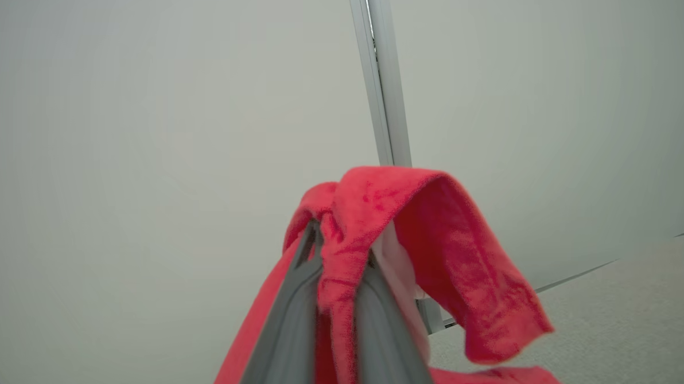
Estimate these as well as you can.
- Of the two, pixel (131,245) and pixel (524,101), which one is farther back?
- Pixel (524,101).
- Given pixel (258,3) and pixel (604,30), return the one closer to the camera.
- Pixel (258,3).
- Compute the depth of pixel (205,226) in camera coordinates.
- Roughly 56.6 cm.
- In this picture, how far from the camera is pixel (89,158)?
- Roughly 48.7 cm.
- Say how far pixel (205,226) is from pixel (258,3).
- Roughly 42.1 cm.
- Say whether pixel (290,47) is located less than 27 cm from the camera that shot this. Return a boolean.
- False
